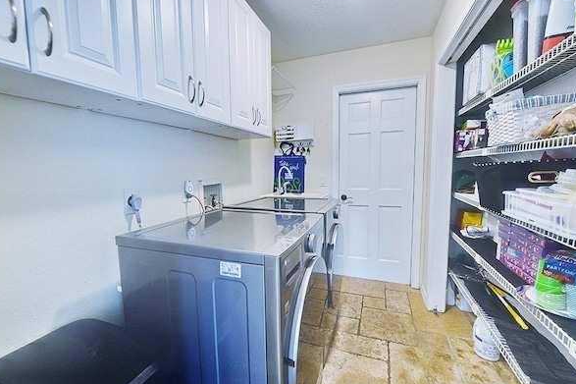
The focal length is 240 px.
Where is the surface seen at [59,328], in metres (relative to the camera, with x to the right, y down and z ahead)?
(-0.88, 0.52, 0.93)

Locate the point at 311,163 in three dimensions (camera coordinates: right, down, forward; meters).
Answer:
(0.27, -0.32, 2.76)

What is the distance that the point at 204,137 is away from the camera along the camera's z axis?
1748 millimetres

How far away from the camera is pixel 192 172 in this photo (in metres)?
1.64

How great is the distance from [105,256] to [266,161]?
1815 mm

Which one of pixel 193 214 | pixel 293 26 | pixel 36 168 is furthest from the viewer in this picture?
pixel 293 26

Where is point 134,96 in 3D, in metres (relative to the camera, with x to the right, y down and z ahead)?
(-0.56, -0.35, 0.90)

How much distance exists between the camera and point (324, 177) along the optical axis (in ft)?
8.93

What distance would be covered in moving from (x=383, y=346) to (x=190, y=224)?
1531 millimetres

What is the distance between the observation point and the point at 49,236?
0.92m

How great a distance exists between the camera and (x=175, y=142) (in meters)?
1.49

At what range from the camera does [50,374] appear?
0.69 metres

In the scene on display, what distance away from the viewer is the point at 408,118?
245 cm

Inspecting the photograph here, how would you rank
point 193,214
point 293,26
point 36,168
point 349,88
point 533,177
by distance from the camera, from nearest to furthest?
point 36,168 → point 533,177 → point 193,214 → point 293,26 → point 349,88

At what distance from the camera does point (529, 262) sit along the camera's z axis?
109 centimetres

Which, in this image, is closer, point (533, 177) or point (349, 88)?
point (533, 177)

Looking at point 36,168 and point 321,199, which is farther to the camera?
point 321,199

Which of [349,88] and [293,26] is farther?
[349,88]

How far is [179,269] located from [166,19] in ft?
3.37

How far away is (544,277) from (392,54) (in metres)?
2.22

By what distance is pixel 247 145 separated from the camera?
233cm

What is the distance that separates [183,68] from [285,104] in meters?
1.83

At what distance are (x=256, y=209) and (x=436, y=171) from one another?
4.88ft
